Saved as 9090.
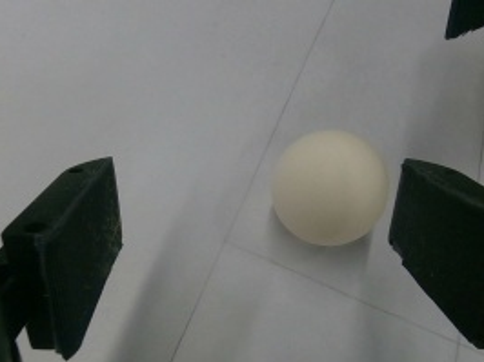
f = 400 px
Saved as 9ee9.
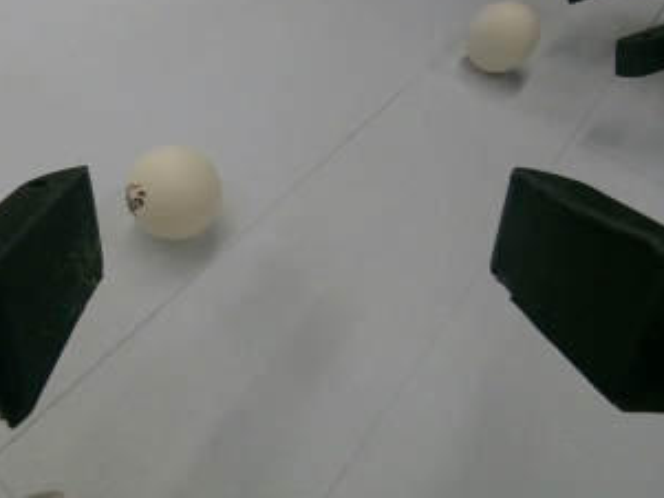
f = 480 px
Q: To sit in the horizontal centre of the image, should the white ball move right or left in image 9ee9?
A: right
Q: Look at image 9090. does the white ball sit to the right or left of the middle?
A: right
